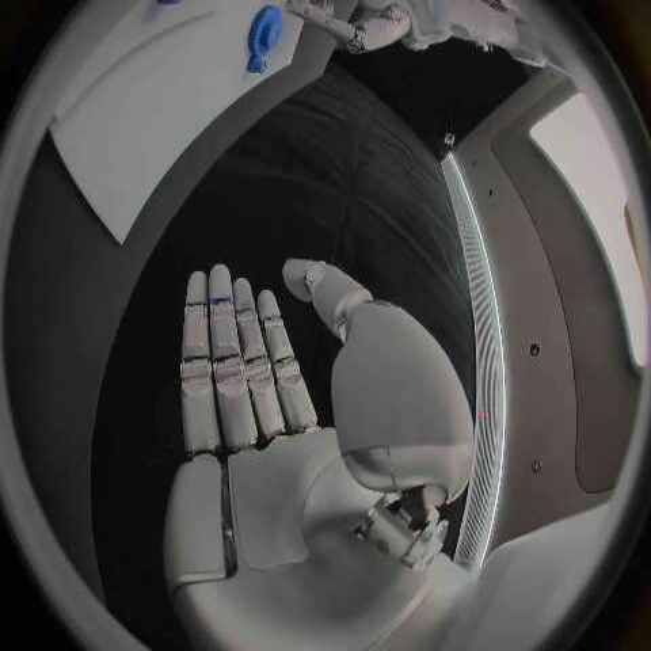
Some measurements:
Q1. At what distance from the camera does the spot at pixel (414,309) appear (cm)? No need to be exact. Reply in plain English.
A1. The depth of the spot at pixel (414,309) is 89 centimeters.

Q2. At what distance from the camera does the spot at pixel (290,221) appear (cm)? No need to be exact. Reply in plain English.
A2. The depth of the spot at pixel (290,221) is 64 centimeters.

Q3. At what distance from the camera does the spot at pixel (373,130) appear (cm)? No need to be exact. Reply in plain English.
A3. The depth of the spot at pixel (373,130) is 124 centimeters.

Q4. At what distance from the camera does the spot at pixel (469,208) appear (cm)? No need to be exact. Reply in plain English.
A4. The depth of the spot at pixel (469,208) is 153 centimeters.

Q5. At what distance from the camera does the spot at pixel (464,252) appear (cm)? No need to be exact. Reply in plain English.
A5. The depth of the spot at pixel (464,252) is 153 centimeters.

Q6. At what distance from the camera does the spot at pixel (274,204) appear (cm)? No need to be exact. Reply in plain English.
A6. The depth of the spot at pixel (274,204) is 62 centimeters.

